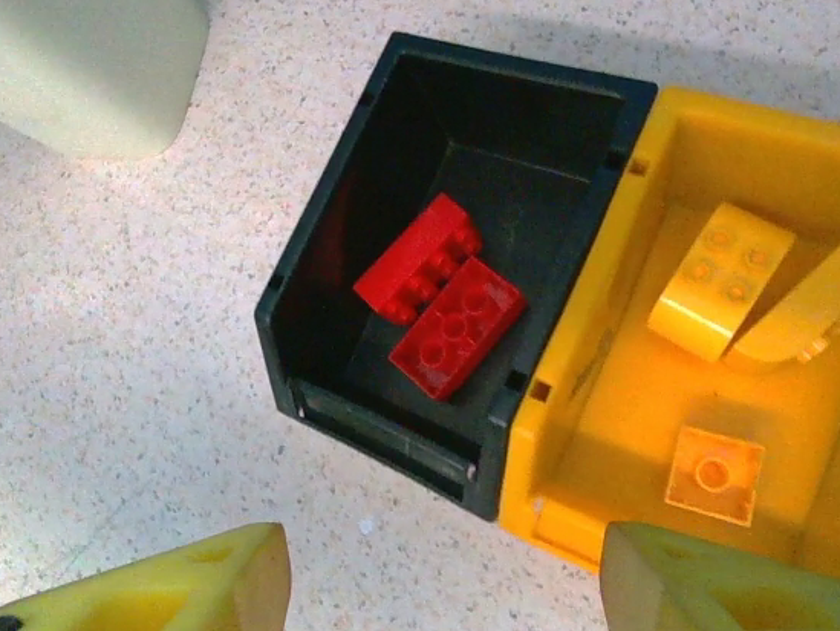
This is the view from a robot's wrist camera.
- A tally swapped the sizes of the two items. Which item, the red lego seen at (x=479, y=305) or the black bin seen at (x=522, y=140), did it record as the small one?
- The black bin
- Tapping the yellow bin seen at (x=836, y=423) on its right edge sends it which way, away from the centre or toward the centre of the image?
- Toward the centre
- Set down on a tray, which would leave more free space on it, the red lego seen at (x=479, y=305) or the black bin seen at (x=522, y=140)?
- The red lego
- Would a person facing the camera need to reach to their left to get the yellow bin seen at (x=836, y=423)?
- Yes
